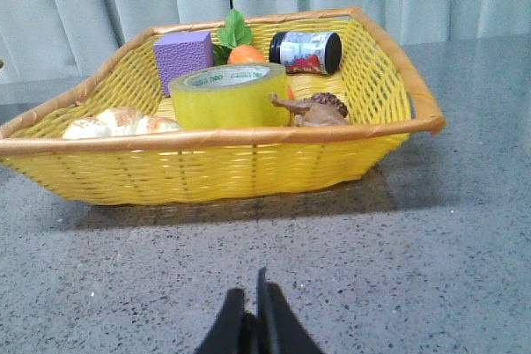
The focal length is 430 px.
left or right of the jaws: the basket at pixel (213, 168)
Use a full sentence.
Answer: The basket at pixel (213, 168) is positioned to the gripper's left.
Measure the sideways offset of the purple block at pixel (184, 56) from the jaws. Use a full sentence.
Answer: Lining my fingers up with the purple block at pixel (184, 56) takes a sideways move of 7.8 centimetres to the left.
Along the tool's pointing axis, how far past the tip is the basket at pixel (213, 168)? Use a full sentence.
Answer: The forward offset of the basket at pixel (213, 168) from the gripper's fingertips along the tool axis is 17.0 centimetres.
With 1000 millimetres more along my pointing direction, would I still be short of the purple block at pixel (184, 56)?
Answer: no
